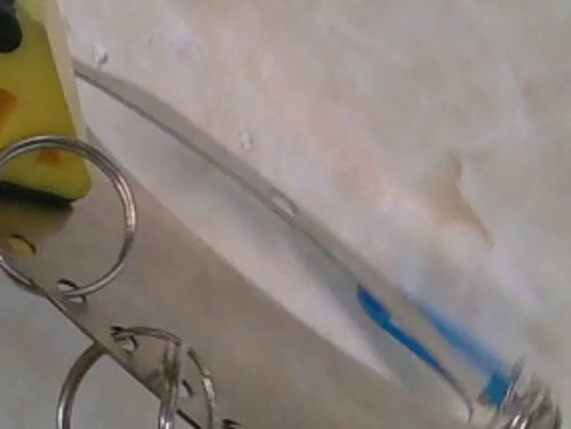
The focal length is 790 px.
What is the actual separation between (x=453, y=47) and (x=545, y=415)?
0.332 feet

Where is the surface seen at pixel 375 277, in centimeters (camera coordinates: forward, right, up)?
(23.2, 2.5, -1.8)

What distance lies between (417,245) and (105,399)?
0.113 meters

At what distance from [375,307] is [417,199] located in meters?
0.033

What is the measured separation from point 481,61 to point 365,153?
0.039 metres

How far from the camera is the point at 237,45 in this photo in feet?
0.766

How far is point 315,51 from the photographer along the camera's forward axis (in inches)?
9.01

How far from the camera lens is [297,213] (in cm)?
23.5

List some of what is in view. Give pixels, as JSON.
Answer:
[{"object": "flat metal strip", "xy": [327, 409]}, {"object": "small keyring", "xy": [121, 405]}]

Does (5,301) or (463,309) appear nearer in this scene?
(463,309)

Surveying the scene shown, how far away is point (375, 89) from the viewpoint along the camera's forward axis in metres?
0.226

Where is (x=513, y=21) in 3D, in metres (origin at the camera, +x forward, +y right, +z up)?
(0.217, 0.058, 0.050)

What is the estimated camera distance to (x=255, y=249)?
0.239 meters

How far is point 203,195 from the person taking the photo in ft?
0.789

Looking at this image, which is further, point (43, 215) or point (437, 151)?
point (437, 151)

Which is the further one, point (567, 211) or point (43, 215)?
point (567, 211)

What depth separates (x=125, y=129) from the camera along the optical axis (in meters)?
0.244

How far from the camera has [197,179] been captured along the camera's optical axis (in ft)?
0.789
